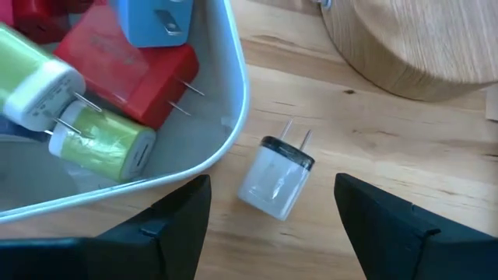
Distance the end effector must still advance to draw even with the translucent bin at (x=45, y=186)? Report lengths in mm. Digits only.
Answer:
23
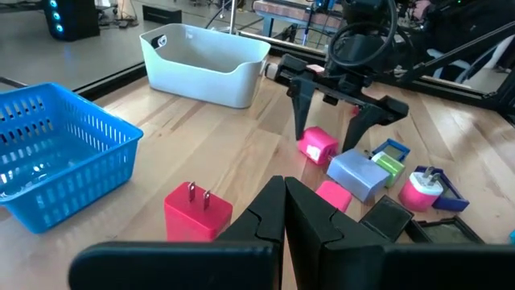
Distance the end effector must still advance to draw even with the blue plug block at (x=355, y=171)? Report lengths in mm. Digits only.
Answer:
171
